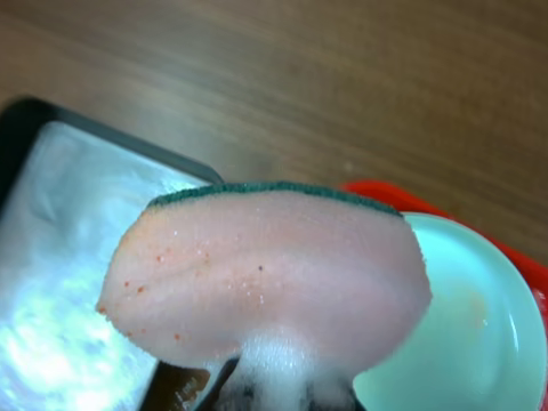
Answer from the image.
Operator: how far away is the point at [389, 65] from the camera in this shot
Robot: Approx. 30 cm.
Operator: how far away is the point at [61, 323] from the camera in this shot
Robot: Approx. 29 cm.
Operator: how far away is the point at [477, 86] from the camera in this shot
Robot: Approx. 29 cm.
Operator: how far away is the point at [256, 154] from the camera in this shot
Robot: Approx. 30 cm.
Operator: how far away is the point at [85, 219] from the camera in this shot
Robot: Approx. 30 cm.
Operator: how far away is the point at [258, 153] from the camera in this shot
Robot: Approx. 30 cm.
